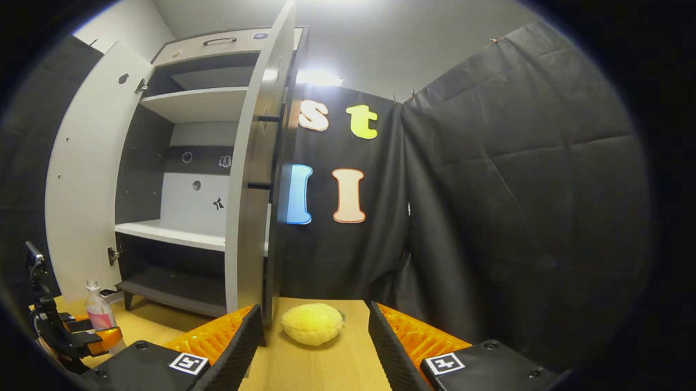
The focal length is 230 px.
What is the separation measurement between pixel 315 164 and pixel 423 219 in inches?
24.28

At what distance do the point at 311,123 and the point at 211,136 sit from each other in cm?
52.2

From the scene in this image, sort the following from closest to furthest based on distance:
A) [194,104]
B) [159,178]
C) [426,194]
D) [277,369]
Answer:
[277,369]
[194,104]
[159,178]
[426,194]

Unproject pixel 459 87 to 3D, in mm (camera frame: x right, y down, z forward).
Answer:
(544, -588, 839)

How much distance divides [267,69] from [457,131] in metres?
0.872

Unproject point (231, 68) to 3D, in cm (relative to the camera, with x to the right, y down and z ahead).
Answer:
(-37.7, -52.1, 57.4)

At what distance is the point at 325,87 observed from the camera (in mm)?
1209

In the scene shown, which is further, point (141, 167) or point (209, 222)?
point (209, 222)

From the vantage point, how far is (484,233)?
2.307 ft

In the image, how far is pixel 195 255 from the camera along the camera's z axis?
0.686 meters

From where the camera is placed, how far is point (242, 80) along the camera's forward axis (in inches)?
26.34

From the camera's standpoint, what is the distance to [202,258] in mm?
695

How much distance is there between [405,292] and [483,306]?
0.532 metres

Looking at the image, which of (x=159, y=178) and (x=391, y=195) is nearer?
(x=159, y=178)

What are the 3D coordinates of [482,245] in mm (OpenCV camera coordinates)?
(517, 197, 708)

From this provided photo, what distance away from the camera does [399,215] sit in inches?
46.64

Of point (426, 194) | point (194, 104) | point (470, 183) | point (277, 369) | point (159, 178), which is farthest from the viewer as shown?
point (426, 194)

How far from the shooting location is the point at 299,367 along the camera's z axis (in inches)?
17.62

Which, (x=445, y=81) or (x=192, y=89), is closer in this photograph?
(x=192, y=89)

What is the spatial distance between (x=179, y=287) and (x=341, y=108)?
128.5 centimetres

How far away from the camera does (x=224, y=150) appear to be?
0.729 meters

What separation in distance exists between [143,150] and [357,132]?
3.424 ft

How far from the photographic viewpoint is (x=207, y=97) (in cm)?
47.6
